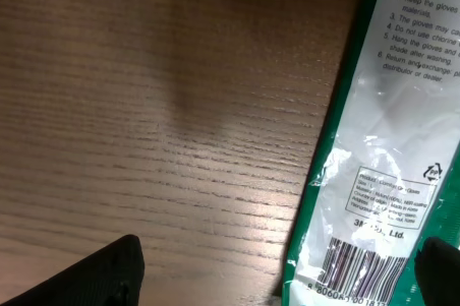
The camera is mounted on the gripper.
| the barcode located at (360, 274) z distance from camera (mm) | 152 |
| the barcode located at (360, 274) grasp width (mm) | 34 |
